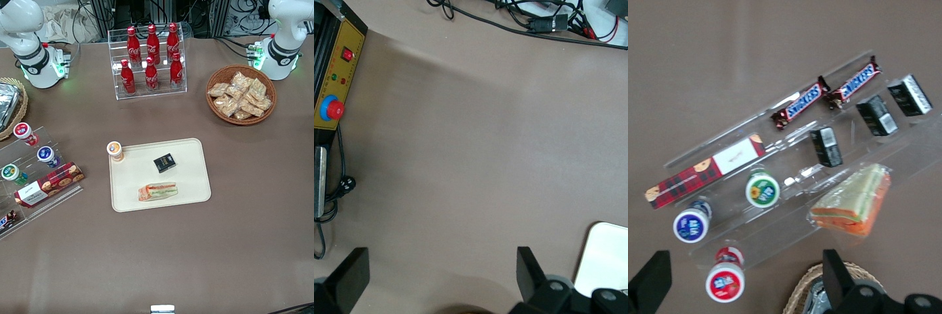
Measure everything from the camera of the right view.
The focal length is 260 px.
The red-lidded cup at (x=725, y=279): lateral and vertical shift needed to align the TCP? left 4.9 cm; down 14.3 cm
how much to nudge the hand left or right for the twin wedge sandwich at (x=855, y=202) right 13.6 cm
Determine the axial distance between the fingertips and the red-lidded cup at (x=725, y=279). about 20.5 cm
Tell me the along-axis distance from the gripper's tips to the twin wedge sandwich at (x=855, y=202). about 21.6 cm
